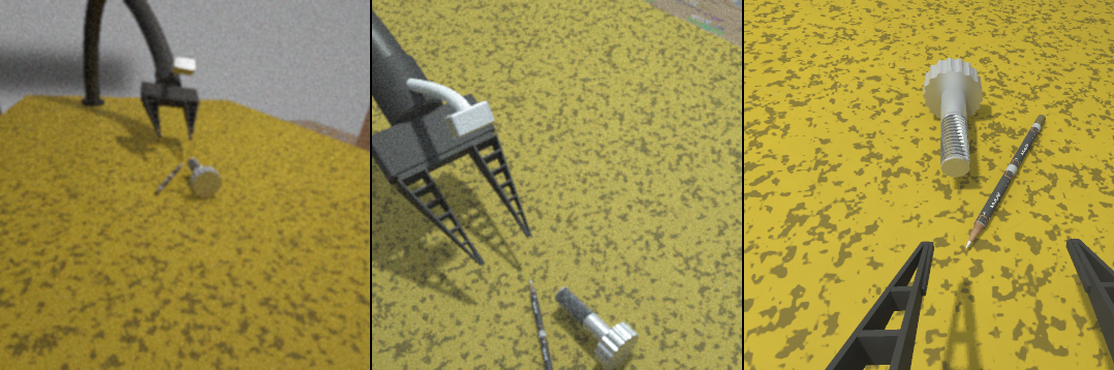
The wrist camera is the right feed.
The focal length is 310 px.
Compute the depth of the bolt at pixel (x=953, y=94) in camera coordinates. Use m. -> ~0.233 m.
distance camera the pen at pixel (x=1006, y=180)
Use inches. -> ~8.3 in.
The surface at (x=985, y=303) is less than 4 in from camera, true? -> No.
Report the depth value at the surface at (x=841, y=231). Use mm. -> ~201 mm.
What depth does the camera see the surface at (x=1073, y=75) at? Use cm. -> ~30.8 cm.
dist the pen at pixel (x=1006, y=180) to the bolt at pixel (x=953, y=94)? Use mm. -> ~78 mm.
